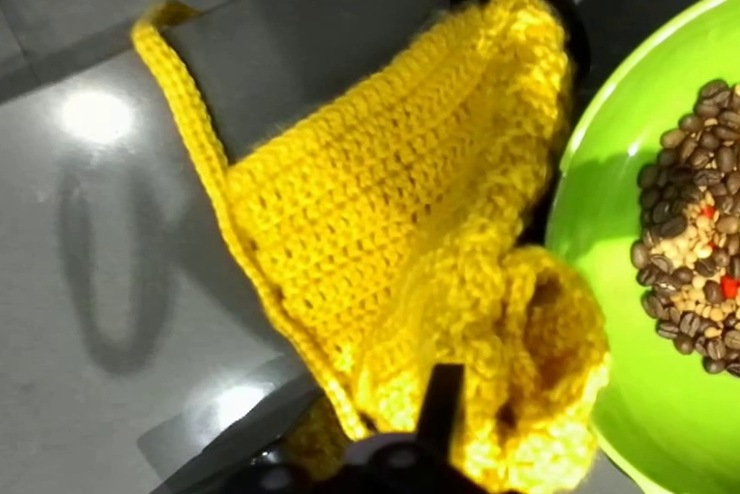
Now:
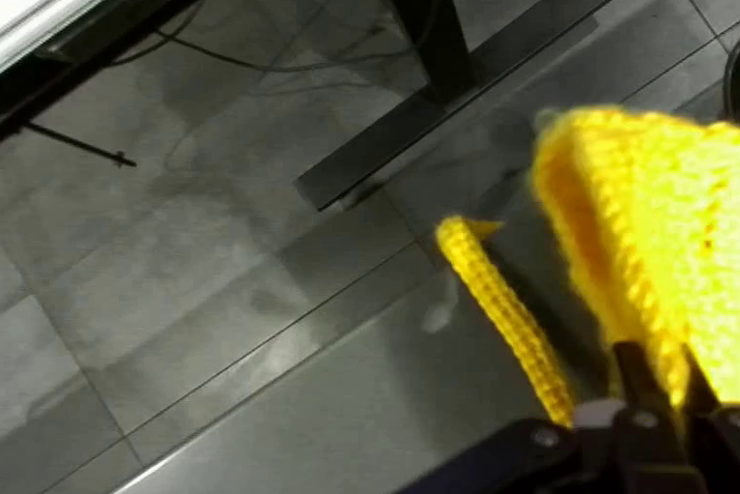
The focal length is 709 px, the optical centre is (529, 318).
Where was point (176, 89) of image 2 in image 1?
out of view
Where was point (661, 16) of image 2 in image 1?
out of view
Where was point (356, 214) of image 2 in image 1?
out of view
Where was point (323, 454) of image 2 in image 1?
[3, 188]
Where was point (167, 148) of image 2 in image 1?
out of view
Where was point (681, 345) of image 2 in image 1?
moved
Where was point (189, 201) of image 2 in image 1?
out of view
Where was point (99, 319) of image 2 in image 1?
out of view
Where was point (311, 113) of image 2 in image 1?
out of view
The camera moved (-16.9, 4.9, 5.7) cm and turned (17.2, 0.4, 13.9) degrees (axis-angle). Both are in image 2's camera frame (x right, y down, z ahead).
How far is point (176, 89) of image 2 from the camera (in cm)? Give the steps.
Same point in image 1: out of view, so can't triangulate
Depth ≈ 125.2 cm
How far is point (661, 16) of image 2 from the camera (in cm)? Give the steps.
Same point in image 1: out of view, so can't triangulate
Depth ≈ 122.1 cm
